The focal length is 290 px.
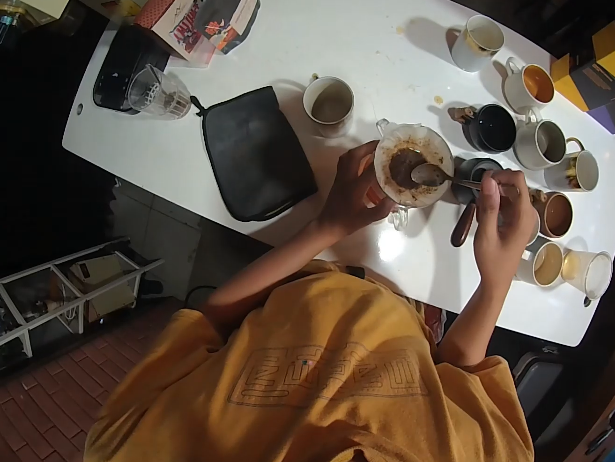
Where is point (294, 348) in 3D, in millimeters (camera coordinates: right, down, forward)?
(-13, 118, 271)

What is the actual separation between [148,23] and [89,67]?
0.424 meters

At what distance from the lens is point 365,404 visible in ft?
0.677

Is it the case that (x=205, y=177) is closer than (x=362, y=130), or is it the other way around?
(x=362, y=130)

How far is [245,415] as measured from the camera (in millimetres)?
189

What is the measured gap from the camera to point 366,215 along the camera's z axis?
0.384 metres

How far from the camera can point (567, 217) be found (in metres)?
0.376

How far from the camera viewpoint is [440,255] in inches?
18.28

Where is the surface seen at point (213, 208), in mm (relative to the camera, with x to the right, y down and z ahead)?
(-174, -40, 511)

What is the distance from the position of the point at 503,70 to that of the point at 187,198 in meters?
0.675

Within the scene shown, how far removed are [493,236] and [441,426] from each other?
18.1 centimetres

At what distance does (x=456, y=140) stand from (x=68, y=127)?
3.249 feet

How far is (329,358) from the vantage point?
264 mm

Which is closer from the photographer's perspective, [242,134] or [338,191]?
[338,191]

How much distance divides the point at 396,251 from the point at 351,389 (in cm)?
29.9

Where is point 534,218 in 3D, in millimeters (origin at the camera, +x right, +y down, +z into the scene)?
(218, -8, 214)

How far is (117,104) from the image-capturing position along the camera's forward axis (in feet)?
1.621

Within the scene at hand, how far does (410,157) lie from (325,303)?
20.9 cm

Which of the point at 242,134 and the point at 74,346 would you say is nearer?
the point at 242,134

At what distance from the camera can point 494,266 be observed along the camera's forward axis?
24.6 cm

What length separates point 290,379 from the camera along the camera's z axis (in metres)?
0.229

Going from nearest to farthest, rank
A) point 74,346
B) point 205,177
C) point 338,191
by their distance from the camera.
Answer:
point 338,191 → point 205,177 → point 74,346

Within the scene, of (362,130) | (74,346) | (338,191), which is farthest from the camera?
(74,346)
